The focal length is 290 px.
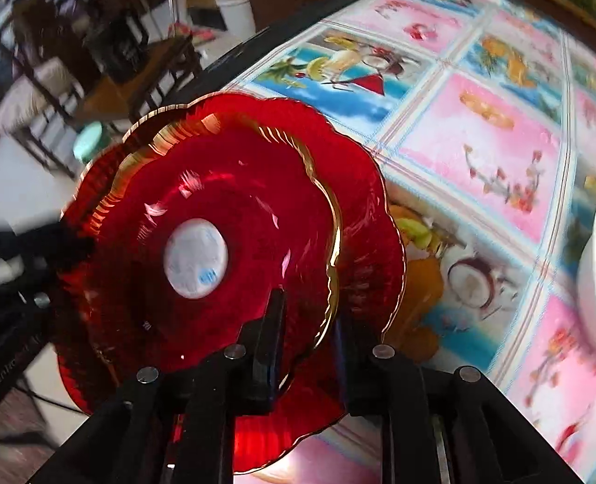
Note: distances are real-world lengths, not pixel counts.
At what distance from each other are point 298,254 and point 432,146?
12.8cm

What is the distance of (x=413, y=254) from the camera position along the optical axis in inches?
6.28

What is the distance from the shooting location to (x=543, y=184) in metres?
0.16

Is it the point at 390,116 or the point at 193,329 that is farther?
the point at 390,116

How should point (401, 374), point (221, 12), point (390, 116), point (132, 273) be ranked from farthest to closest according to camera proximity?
point (221, 12) → point (390, 116) → point (132, 273) → point (401, 374)

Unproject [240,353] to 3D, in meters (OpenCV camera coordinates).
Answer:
(-0.017, 0.033, 0.078)

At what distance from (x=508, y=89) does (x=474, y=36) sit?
109 mm

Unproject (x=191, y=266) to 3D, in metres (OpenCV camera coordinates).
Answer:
(-0.065, 0.015, 0.168)

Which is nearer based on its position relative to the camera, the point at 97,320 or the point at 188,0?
the point at 97,320

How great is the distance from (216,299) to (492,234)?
177 millimetres

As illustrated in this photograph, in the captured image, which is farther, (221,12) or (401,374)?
(221,12)

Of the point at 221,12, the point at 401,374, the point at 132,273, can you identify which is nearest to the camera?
the point at 401,374

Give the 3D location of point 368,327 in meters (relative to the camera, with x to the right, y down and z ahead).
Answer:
(0.023, 0.029, 0.091)

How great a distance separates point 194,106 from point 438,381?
0.595 ft

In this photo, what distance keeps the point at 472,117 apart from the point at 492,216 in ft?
0.30

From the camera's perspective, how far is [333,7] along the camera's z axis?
0.28m

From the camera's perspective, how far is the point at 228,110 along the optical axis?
15.3 centimetres

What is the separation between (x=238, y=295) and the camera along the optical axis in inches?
6.15

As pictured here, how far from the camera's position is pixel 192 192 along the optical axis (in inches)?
6.98

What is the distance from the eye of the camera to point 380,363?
0.236ft

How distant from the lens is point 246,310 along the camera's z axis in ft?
0.50

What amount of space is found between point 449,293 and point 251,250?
0.389 ft

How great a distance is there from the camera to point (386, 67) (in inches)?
8.66
